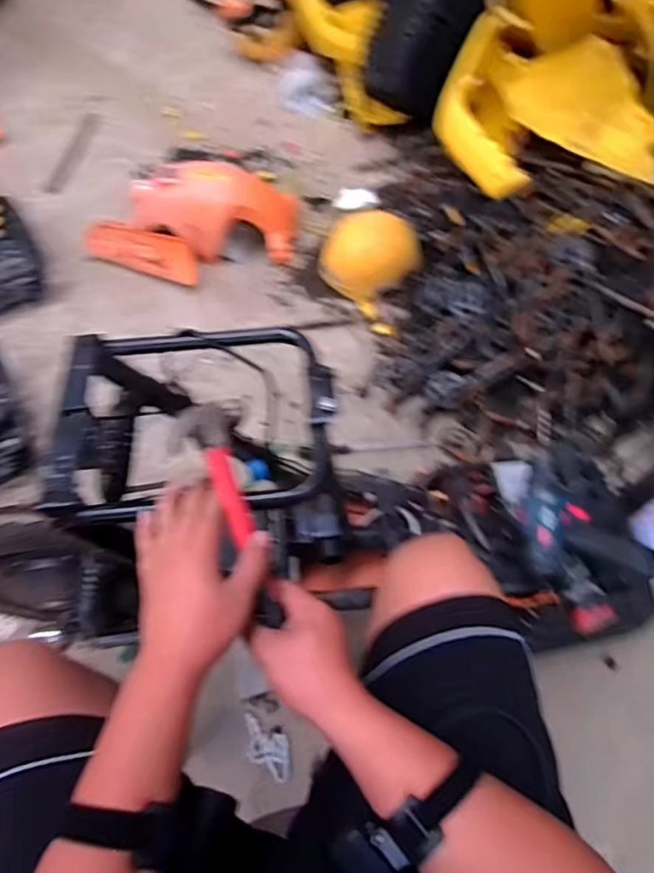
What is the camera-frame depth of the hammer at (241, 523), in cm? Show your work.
Edges: (212, 402), (261, 625)
Physical size parallel to the image plane ≈ 20.6 cm
Apparent size = sqrt((261 - 212)^2 + (625 - 402)^2) = 228 px
Focal length ≈ 580 px
Distance = focal length * physical size / apparent size = 580 * 20.6 / 228 = 52.4 cm
